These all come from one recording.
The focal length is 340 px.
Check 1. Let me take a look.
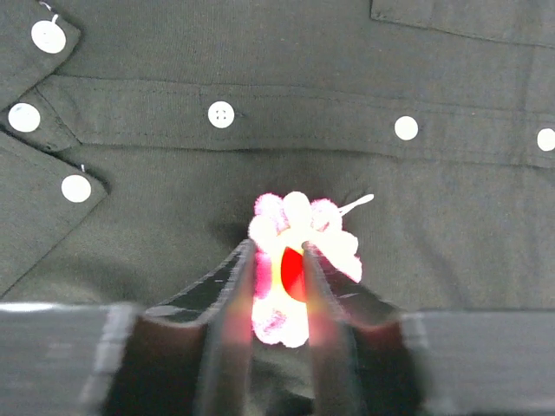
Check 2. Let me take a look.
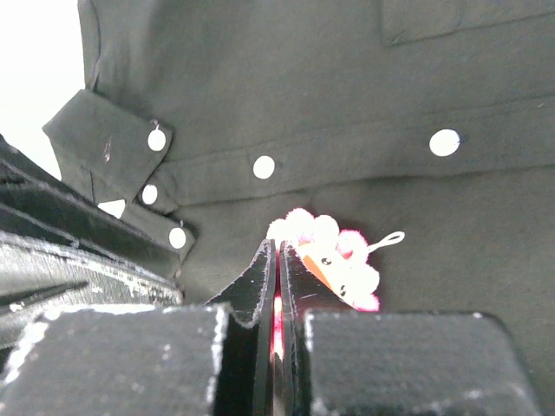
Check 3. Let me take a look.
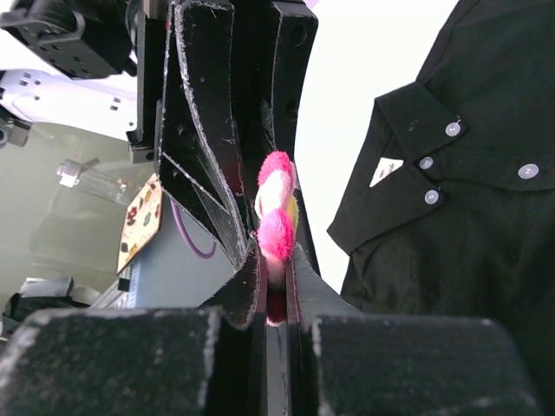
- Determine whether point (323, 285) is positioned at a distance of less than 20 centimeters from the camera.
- Yes
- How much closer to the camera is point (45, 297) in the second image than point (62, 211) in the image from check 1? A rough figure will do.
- 4 centimeters
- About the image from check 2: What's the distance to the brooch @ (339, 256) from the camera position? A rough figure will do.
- 16 centimeters
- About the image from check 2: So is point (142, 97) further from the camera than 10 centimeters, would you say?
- Yes
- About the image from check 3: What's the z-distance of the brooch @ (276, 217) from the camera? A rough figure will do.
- 11 centimeters
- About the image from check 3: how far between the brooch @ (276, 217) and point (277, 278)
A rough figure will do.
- 2 centimeters
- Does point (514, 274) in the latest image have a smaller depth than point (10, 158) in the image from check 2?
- No
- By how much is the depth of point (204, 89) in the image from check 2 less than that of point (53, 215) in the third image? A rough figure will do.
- 117 centimeters
